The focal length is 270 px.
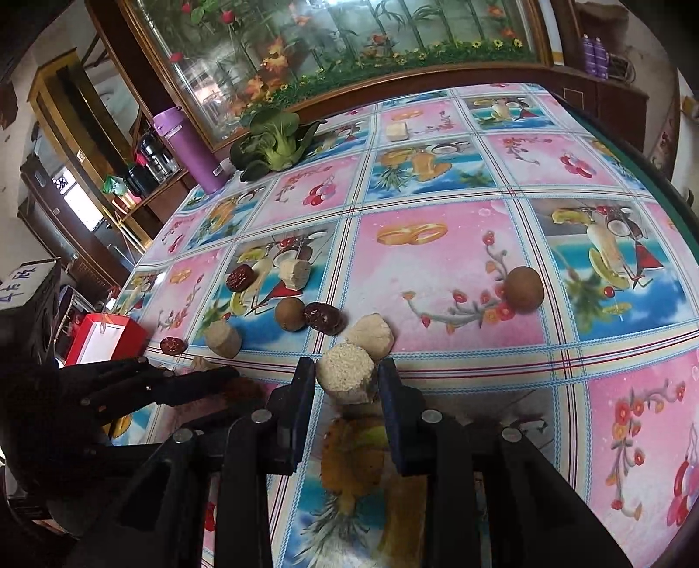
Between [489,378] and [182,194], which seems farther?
[182,194]

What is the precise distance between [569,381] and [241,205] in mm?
425

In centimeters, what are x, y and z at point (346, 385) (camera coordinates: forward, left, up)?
(11.2, 0.0, -3.9)

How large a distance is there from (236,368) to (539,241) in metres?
0.234

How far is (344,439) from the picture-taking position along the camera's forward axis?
124mm

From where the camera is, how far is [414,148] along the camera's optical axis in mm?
288

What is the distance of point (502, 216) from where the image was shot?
0.174 meters

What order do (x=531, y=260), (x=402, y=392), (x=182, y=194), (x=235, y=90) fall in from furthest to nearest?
1. (x=182, y=194)
2. (x=235, y=90)
3. (x=531, y=260)
4. (x=402, y=392)

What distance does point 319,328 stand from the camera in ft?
0.536

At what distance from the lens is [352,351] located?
0.403 ft

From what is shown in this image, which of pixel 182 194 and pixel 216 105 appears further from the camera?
pixel 182 194

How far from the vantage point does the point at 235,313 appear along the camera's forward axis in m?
0.217

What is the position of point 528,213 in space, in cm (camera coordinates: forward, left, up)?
(16.7, -14.1, 6.4)

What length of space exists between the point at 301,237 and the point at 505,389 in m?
0.206

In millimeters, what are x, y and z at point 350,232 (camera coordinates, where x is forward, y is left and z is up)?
(223, -3, 53)

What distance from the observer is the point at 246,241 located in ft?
0.930

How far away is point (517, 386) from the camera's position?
108 millimetres

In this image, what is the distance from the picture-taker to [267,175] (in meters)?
0.407

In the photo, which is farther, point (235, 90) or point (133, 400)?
point (235, 90)

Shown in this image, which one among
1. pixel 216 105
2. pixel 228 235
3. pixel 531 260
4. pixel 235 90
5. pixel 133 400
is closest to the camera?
pixel 133 400

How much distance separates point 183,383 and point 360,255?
15.3 centimetres

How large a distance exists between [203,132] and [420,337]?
1.600 metres

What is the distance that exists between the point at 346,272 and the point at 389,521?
163mm
